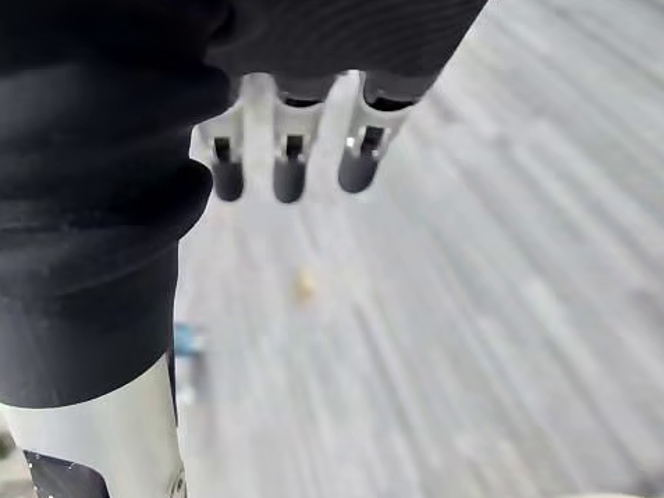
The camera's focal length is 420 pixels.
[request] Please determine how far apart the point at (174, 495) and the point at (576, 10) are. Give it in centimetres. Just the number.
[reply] 108.1
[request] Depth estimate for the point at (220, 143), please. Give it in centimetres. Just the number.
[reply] 18.7
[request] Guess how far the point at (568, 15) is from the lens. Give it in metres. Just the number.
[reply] 0.893
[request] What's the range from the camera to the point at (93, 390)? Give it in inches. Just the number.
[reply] 2.9
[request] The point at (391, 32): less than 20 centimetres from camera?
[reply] Yes.
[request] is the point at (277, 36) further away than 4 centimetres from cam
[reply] Yes.
